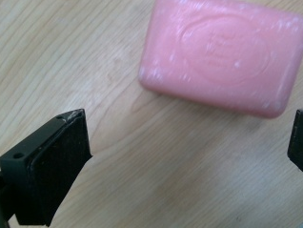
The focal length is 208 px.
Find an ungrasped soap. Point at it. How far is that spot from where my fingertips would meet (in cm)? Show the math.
Where the fingertips would meet: at (184, 127), depth ≈ 11.4 cm
Ungrasped soap: at (224, 54), depth ≈ 9.7 cm
Ahead = object depth - fingertip depth = 9.7 - 11.4 = -1.7 cm
Right of the fingertips ≈ 1.7 cm
Down from the fingertips ≈ -3.5 cm
Distance = √(ahead² + right² + down²) = √((-1.7)² + 1.7² + (-3.5)²) = 4.2 cm
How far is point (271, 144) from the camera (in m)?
0.129
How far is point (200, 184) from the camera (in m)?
0.133
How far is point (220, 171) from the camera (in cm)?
13.2
